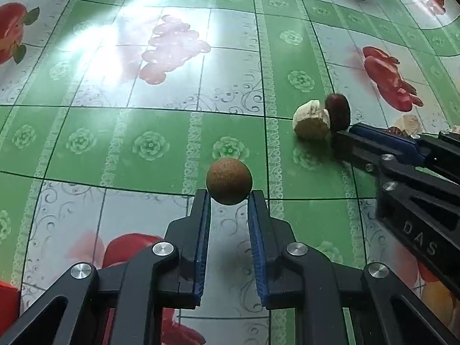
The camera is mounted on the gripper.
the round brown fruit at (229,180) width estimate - 21 millimetres
